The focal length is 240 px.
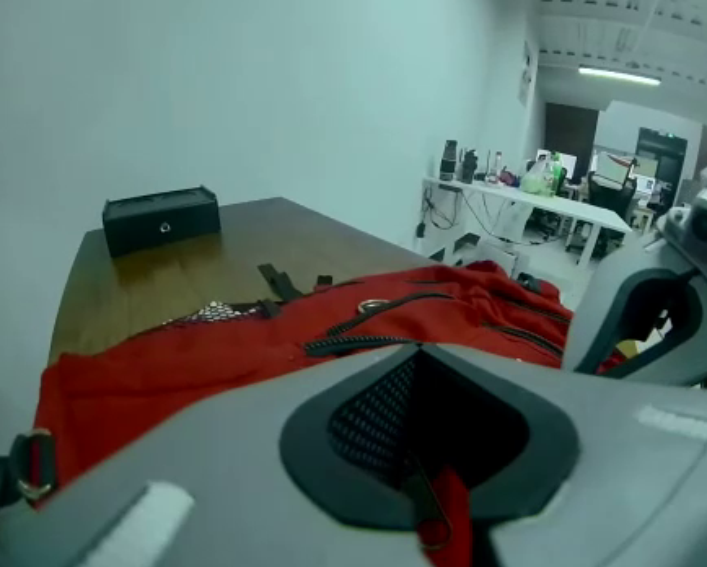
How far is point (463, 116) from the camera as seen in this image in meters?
1.37

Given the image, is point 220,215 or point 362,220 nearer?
point 220,215

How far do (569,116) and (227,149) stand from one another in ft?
18.45

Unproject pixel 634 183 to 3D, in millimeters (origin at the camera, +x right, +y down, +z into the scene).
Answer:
(2546, -792, 1210)

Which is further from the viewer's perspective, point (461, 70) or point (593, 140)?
point (593, 140)

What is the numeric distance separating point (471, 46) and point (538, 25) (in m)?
1.55

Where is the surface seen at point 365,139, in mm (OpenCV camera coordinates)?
(33, -613, 938)

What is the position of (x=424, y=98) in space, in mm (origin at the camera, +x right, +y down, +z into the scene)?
(349, -990, 1040)

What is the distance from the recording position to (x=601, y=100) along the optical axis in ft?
7.06

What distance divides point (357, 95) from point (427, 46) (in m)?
0.60

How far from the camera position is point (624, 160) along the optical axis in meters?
1.17

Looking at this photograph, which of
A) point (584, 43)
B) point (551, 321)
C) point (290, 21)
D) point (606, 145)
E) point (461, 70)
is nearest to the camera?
point (551, 321)

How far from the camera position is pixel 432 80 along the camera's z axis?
100.9 centimetres

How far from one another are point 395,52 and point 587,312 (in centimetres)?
124.1

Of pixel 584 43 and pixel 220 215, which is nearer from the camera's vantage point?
pixel 220 215

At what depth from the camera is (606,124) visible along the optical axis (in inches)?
93.27

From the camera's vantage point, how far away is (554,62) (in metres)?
1.98

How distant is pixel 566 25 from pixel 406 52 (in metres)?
2.96

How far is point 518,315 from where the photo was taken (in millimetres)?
275

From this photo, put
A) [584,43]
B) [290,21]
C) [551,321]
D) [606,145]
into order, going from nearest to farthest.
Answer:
[551,321] → [290,21] → [584,43] → [606,145]

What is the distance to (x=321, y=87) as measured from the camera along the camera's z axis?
69.7 cm

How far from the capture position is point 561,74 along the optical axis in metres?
2.14

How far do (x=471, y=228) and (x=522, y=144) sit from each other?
4.210ft
